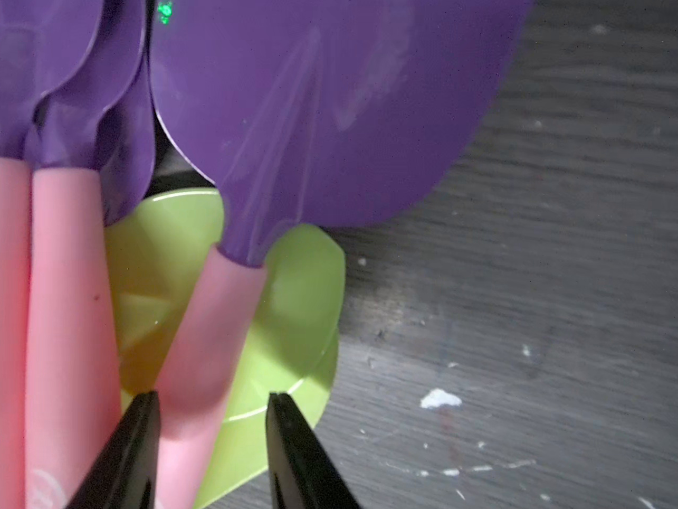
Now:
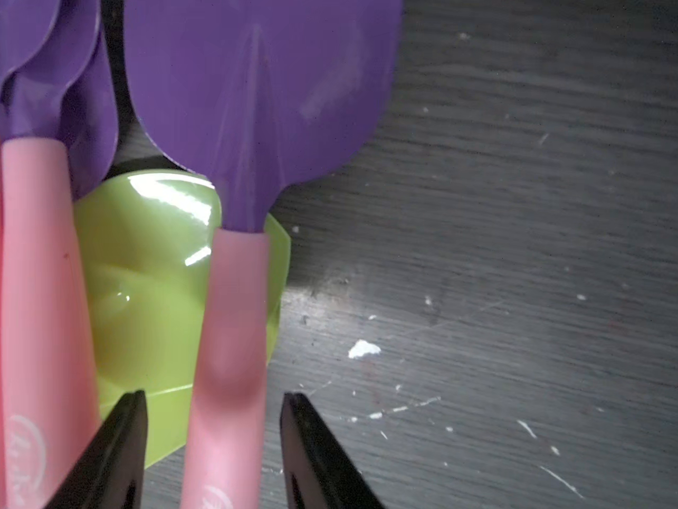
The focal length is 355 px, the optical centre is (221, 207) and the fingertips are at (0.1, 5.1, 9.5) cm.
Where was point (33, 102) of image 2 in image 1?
[67, 126]
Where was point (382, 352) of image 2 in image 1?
[464, 405]
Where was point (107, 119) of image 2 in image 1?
[144, 137]
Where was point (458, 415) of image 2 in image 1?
[559, 484]
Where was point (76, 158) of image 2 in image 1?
[110, 180]
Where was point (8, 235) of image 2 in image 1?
[35, 271]
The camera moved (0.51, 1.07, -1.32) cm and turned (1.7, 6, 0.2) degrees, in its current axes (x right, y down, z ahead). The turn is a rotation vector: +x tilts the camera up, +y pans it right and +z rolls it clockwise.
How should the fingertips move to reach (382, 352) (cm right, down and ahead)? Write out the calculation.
Same point in image 1: (464, 405)
Lens distortion: small
Corrected for the turn = (464, 405) rotated by (-1.7, -6, -0.2) degrees = (417, 405)
Parallax in y = 405 − 352 = 53 px
Pixels from centre = 405 − 207 = 198 px
Depth = (focal length × move down − pixels from centre × move ahead) / parallax = (355 × 1.07 − 198 × (-1.32)) / 53 = (379.85 − (-261.36)) / 53 = 641.21 / 53 = 12.1 cm
Right of the camera ≈ 5.5 cm
Down from the camera ≈ 4.6 cm
From the fingertips = (right, down, depth) − fingertips = (5.5, 4.6, 12.1) − (0.1, 5.1, 9.5) = (5.4, -0.5, 2.6) cm
Would the fingertips close on that exact spot? no
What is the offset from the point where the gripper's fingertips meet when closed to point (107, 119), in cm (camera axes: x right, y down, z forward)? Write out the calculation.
Same point in image 1: (144, 137)
Lens distortion: small, but non-square pixels can throw off triangulation
Depth by eye ≈ 10.5 cm
Right of the camera ≈ -3.4 cm
Down from the camera ≈ -2.4 cm
From the fingertips = (right, down, depth) − fingertips = (-3.4, -2.4, 10.5) − (0.1, 5.1, 9.5) = (-3.5, -7.5, 1.0) cm
Would the fingertips close on that exact spot? no
